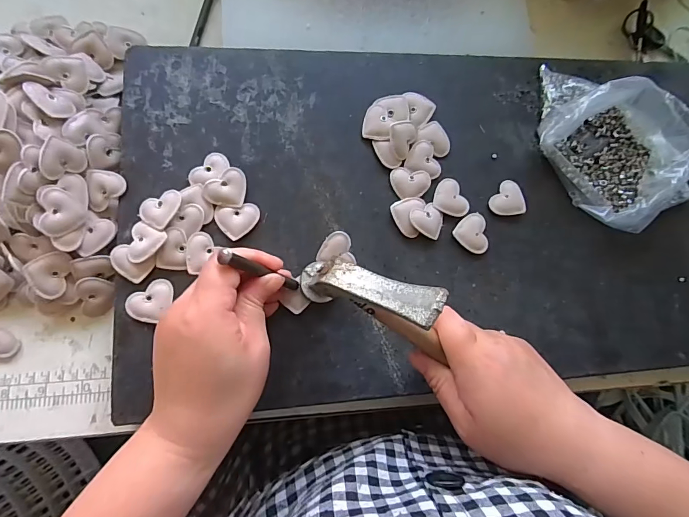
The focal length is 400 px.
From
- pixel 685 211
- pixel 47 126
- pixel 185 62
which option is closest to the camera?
pixel 47 126

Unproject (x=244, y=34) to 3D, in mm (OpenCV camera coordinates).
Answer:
(-88, -199, 345)

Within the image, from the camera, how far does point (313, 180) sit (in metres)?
0.333

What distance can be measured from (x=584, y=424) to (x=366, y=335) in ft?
0.508

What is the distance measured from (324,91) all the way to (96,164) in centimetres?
19.5

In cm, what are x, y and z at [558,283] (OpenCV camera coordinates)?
(18.8, 2.1, 34.8)

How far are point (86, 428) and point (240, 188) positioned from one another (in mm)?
217

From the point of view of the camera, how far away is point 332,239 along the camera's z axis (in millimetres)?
318

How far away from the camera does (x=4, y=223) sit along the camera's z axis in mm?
293

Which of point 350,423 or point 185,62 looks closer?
point 185,62

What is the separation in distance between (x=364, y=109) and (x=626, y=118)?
243 millimetres

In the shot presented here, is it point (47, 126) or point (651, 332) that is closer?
point (47, 126)

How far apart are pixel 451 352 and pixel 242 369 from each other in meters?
0.133

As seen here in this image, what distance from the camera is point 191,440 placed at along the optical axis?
23.1 centimetres

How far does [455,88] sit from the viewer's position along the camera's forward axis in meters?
0.359

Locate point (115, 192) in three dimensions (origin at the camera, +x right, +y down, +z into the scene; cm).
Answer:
(-17.7, -5.2, 31.0)

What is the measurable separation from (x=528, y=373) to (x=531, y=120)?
23.5cm

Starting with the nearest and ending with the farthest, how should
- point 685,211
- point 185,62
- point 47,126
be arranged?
point 47,126, point 185,62, point 685,211

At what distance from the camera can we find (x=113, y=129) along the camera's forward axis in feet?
1.081

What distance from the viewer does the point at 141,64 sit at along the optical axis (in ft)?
1.070

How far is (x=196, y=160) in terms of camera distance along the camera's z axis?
32.3cm

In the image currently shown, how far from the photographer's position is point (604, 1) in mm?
425

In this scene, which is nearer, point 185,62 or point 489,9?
point 185,62
